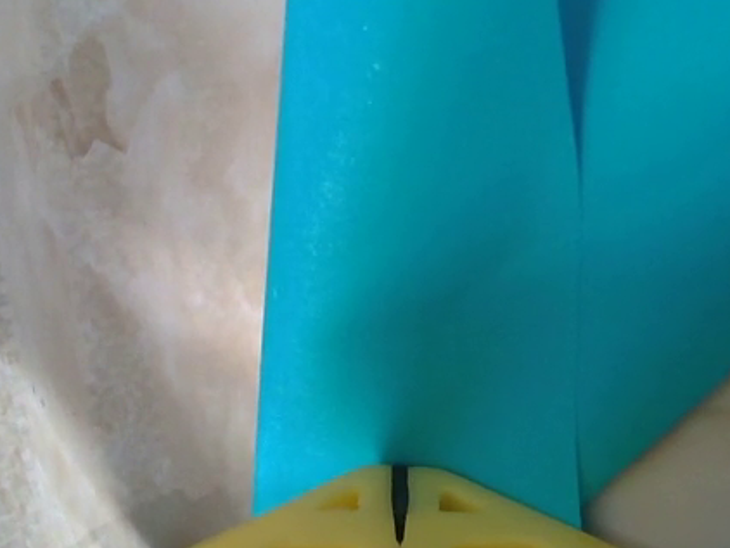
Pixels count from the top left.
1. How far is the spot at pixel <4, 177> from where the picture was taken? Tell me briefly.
23.1 cm from the camera.
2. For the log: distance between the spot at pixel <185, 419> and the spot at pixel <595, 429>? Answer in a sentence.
They're about 10.5 cm apart.
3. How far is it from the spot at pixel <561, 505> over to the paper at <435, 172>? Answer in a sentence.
It comes to 4.1 cm.
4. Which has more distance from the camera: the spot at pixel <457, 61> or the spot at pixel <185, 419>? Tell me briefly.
The spot at pixel <185, 419>.
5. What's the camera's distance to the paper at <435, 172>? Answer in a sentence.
The camera is 7.9 cm from the paper at <435, 172>.
